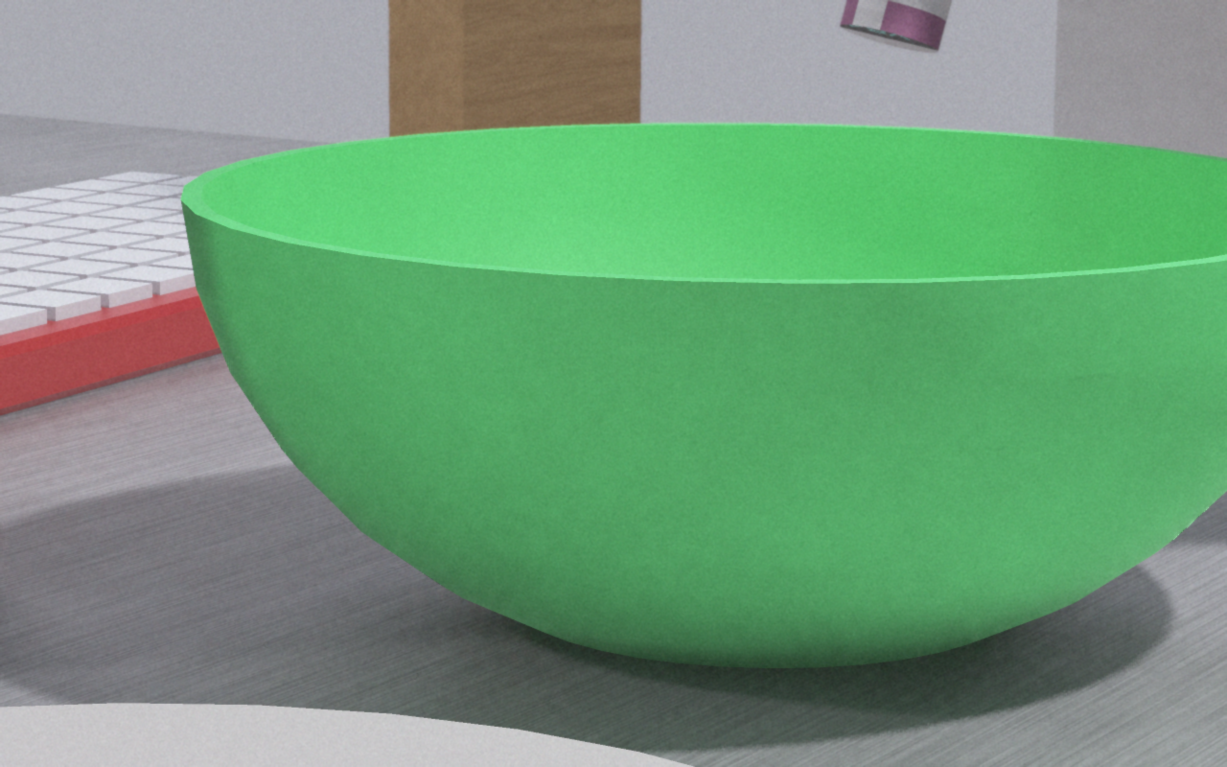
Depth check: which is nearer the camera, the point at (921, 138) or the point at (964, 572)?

point at (964, 572)

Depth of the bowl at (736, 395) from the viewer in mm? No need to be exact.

453

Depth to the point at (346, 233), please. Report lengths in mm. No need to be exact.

586

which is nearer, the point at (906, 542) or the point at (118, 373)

point at (906, 542)

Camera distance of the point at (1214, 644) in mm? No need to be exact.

524

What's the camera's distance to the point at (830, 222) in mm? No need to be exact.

619

